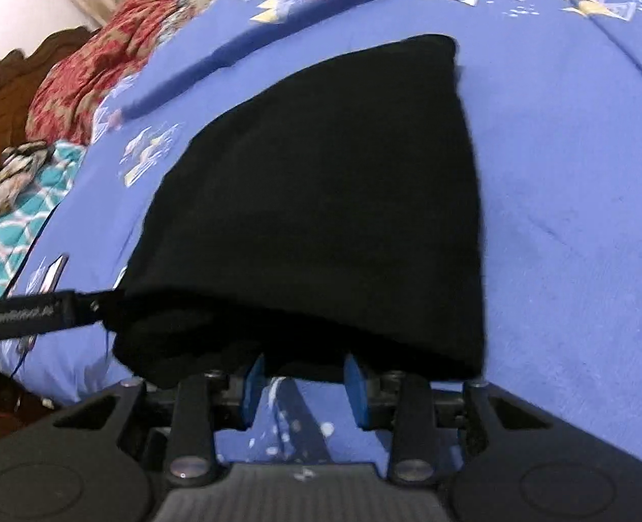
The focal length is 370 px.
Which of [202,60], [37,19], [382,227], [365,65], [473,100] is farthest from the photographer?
[37,19]

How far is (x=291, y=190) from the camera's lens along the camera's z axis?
0.560 ft

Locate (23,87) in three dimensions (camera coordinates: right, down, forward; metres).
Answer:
(-1.050, -0.636, 0.949)

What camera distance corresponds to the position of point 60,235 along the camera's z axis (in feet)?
1.880

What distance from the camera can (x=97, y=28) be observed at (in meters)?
1.257

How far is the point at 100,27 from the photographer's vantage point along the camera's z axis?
4.128 ft

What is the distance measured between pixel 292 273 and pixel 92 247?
0.419m

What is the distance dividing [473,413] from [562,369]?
0.072m

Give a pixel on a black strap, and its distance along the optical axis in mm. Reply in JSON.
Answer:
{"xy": [6, 321], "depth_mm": 121}

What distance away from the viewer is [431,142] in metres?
0.170

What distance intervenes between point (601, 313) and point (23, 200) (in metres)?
0.999

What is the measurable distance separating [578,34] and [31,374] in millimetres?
683

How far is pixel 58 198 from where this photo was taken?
29.42 inches

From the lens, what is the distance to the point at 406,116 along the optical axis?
0.176 meters

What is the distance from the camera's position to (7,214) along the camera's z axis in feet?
2.152

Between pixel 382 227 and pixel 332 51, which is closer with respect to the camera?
pixel 382 227

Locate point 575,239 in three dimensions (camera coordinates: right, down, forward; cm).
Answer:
(11.6, -1.1, 14.6)

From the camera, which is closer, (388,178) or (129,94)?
(388,178)
